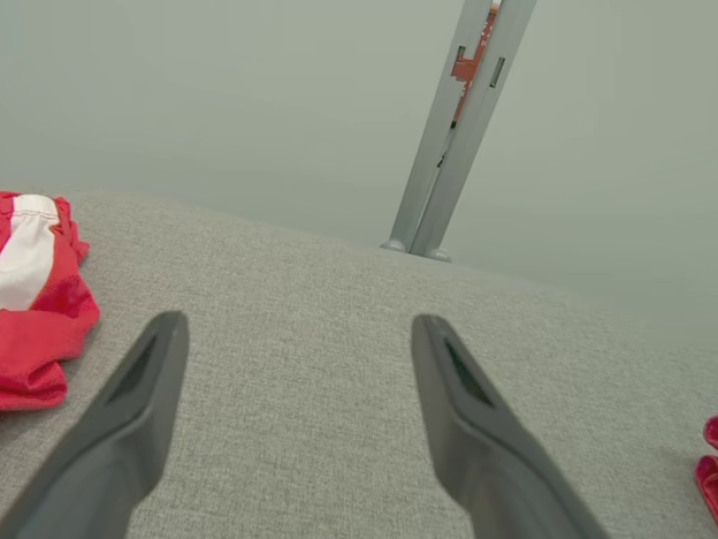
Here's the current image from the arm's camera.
**Question:** How far back from the lens is the spot at pixel x=338, y=415 in inches?
**Answer:** That's 10.5 inches.

**Question:** How far back from the lens is the spot at pixel x=522, y=153 in inches?
**Answer:** That's 30.0 inches.

**Question:** How far back from the lens is the spot at pixel x=341, y=99 in inches?
**Answer:** That's 28.1 inches.

